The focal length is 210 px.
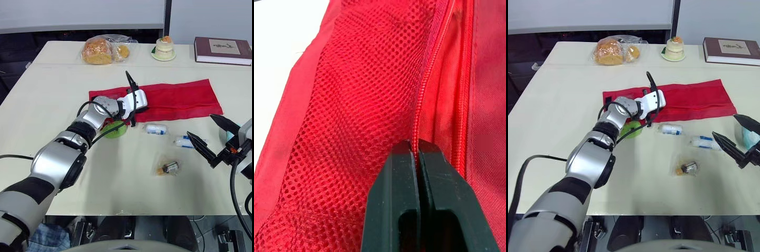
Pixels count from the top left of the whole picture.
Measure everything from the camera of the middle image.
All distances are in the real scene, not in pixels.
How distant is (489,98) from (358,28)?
0.103 m

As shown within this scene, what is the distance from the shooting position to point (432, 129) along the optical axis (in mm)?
108

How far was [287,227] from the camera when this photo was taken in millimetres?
104

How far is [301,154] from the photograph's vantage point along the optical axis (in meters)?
0.122

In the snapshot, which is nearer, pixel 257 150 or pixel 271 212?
pixel 271 212

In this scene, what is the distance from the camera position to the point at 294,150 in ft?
0.416

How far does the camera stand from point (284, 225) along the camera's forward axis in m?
0.105

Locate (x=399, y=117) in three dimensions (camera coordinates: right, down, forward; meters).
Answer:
(0.011, -0.004, 0.110)

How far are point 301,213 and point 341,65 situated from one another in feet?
0.306

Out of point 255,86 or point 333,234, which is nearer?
point 333,234

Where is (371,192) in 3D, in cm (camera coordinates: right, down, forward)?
(-0.2, 2.0, 6.3)

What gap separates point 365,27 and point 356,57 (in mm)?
26

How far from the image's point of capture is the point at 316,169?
11.6 centimetres

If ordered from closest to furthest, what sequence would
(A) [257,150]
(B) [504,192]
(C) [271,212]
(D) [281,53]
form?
(B) [504,192], (C) [271,212], (A) [257,150], (D) [281,53]

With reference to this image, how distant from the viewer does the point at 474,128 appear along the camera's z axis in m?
0.102

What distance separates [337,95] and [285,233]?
0.081m

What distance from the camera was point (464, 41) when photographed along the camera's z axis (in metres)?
0.124
